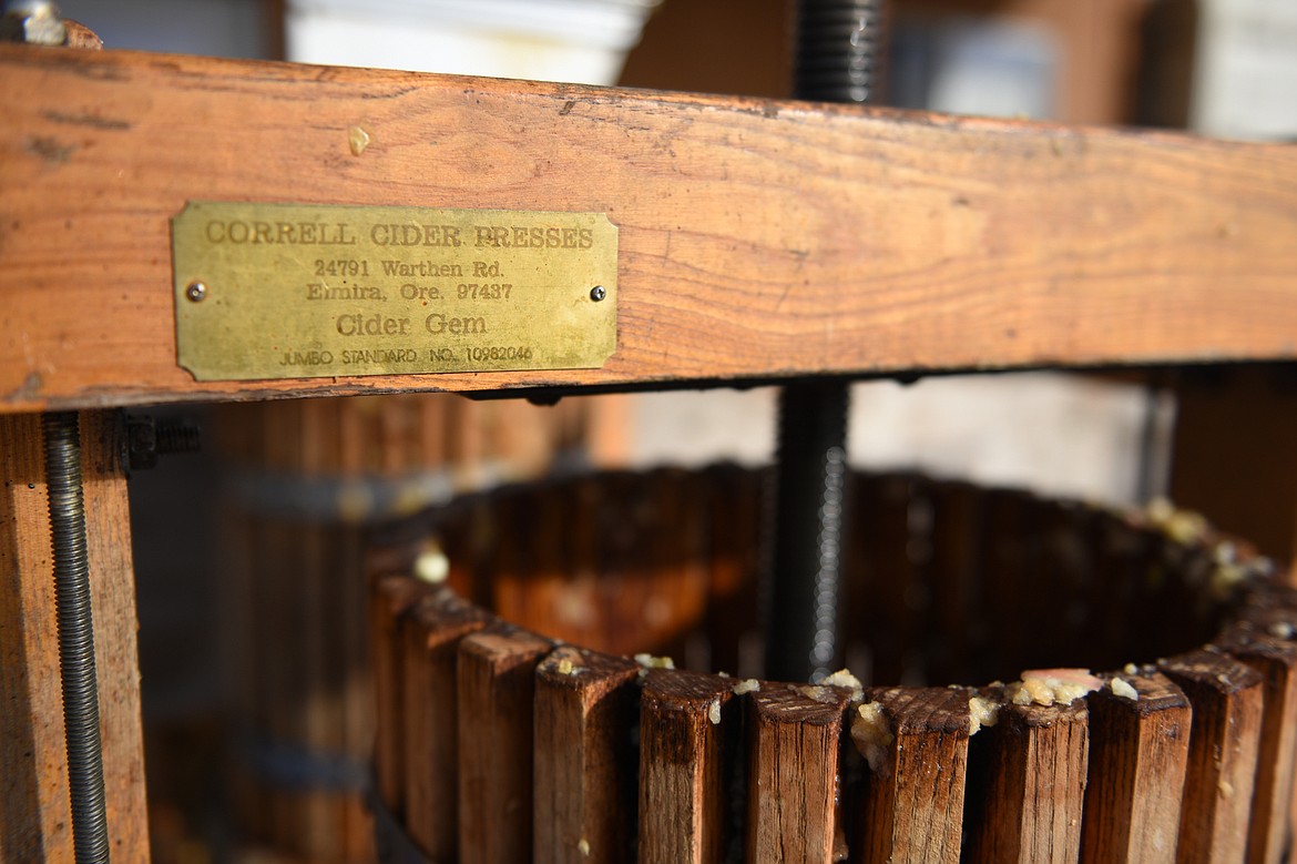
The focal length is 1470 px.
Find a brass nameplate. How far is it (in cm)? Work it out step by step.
Pixel: (389, 291)
Endpoints: (175, 291), (615, 291)
Size in pixels = 615 − 175 = 440 px
Real size ≈ 10.8 cm
Depth = focal length × real size / size in pixels = 1470 × 10.8 / 440 = 36.1 cm
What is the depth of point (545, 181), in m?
0.375
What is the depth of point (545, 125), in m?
0.374
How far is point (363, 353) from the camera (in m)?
0.362
